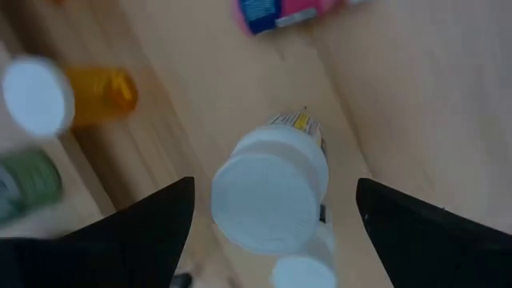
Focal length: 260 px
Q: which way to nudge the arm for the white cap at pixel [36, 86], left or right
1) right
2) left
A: 2
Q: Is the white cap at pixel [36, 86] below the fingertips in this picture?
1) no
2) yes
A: 1
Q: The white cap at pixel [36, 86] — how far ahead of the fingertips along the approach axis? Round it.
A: 5 centimetres
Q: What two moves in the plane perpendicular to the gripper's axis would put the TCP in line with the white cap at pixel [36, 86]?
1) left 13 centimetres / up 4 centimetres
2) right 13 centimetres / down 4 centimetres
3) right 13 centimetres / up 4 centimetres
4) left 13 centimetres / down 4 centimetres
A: 1
